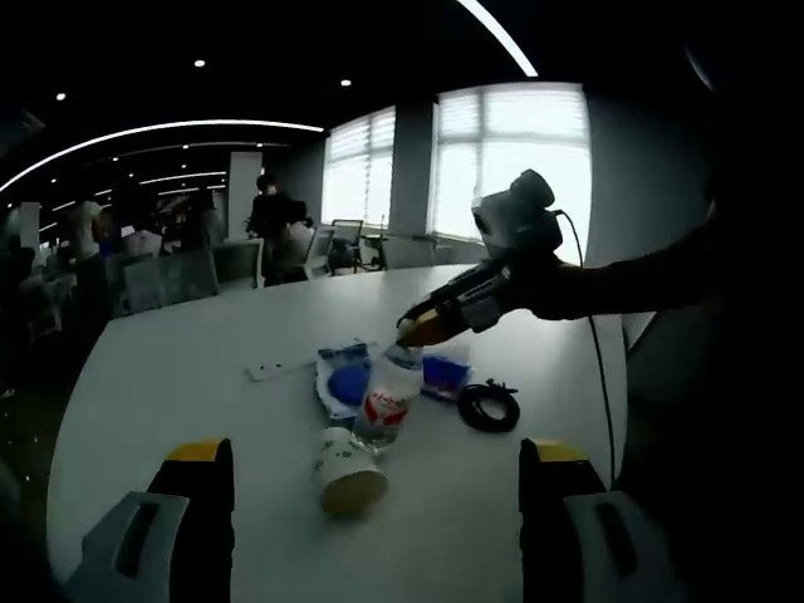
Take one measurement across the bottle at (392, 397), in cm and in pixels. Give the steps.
Physical size: about 4.6 cm
Endpoints: (367, 389), (410, 403)
Size in the image = sqrt((410 - 367)^2 + (403 - 389)^2) = 45 px
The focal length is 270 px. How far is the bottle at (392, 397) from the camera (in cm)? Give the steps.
Distance = focal length * physical size / size in the image = 270 * 4.6 / 45 = 27.6 cm
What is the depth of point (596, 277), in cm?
19.8
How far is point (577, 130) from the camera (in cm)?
131.1
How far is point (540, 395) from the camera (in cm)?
41.9
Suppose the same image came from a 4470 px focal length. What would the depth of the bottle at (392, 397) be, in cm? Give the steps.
Distance = focal length * physical size / size in the image = 4470 * 4.6 / 45 = 456.9 cm
